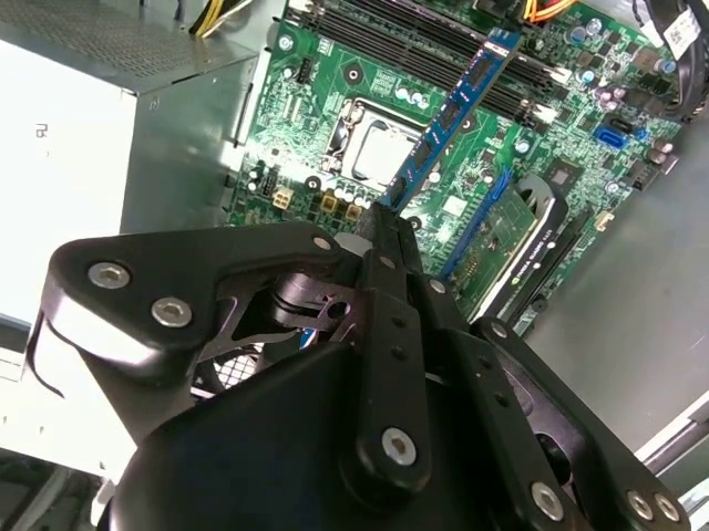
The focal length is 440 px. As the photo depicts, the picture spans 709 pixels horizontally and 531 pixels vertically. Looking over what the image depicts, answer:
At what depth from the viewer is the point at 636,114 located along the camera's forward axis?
0.845 ft

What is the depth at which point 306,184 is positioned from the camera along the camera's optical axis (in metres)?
0.30

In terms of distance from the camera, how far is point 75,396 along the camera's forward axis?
7.2cm

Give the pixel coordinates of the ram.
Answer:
(455, 111)

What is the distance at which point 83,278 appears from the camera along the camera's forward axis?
0.07 metres

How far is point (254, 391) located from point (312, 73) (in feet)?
0.77

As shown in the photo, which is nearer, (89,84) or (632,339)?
(89,84)

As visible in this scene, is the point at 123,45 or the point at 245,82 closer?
the point at 123,45

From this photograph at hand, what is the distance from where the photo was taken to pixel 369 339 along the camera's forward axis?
0.09m

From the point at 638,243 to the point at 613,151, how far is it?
60 millimetres

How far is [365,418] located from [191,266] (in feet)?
0.14

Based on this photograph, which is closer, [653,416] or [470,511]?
[470,511]

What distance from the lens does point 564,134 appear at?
0.27 m

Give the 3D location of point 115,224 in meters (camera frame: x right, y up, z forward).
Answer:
(-0.088, 0.014, 0.162)

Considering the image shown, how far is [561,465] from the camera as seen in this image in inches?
3.69

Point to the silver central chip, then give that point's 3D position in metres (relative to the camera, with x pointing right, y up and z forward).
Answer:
(377, 149), at (0.015, 0.071, 0.277)

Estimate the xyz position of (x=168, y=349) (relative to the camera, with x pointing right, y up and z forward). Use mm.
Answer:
(-28, -13, 67)

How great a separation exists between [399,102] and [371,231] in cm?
14.8

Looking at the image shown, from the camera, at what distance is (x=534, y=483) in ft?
0.22
